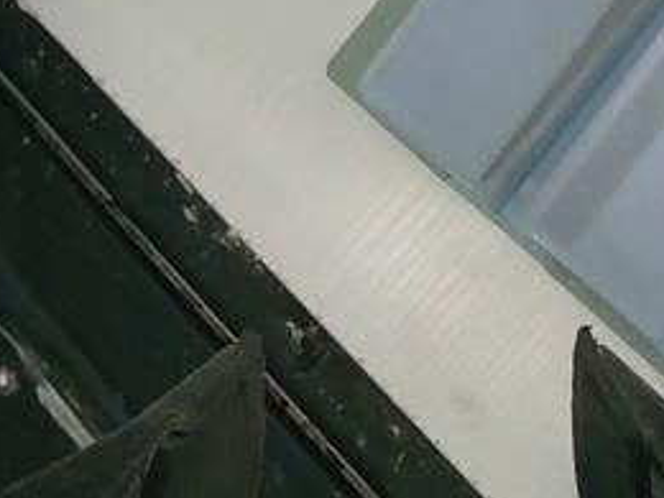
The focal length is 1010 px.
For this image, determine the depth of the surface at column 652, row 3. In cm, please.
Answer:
Around 28.9 cm
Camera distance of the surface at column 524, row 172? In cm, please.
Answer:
Around 30.6 cm
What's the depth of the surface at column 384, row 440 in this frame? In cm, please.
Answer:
Around 33.8 cm
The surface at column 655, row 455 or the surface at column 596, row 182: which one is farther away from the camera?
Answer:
The surface at column 596, row 182
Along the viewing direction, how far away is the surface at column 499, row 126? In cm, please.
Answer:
Around 31.0 cm
